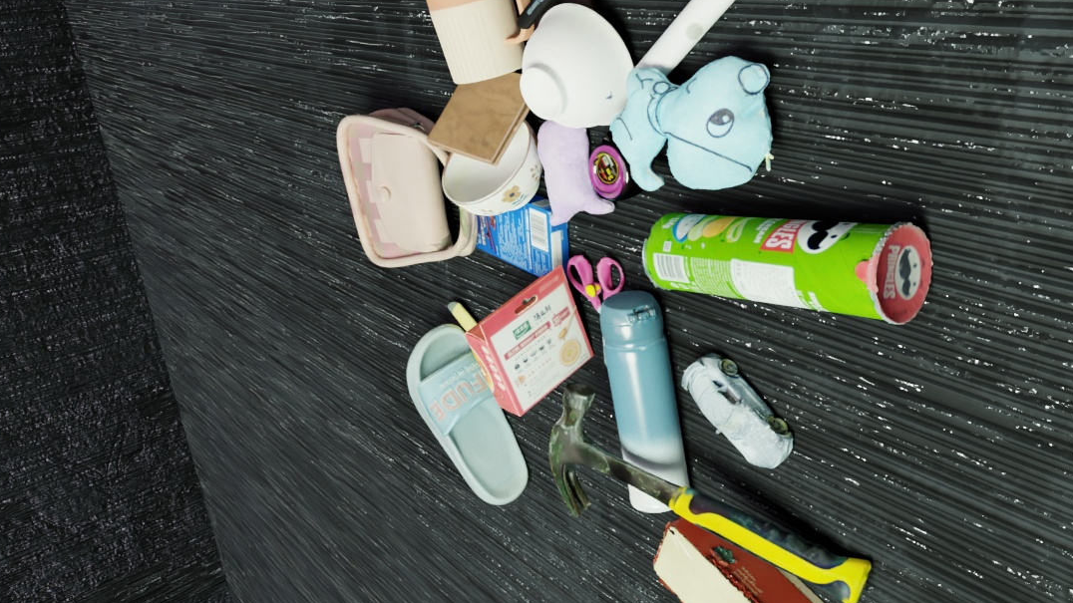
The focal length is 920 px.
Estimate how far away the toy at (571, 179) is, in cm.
90.7
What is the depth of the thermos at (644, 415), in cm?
91.3
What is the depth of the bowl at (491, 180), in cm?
96.1
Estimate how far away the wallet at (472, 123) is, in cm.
95.6
